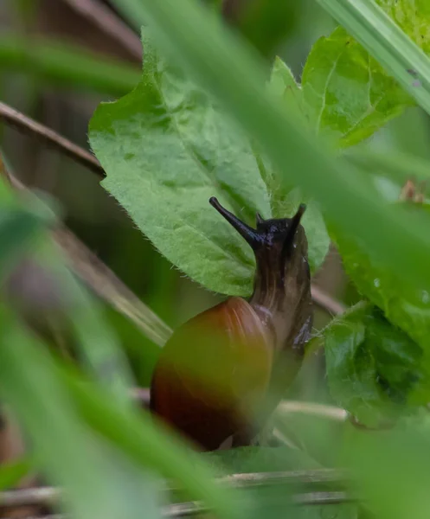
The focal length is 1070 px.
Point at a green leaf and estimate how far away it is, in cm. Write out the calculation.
Pixel: (182, 174)
Edge pixels: (145, 41), (244, 293)
Span in pixels = √((244 - 145)² + (293 - 41)²) = 271 px
True span ≈ 3.3 cm
Distance from the camera = focal length · true span / span in pixels = 1070 · 3.3 / 271 = 13.0 cm
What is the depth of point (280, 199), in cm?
13.1
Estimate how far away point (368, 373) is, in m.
0.12
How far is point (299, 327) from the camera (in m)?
0.14
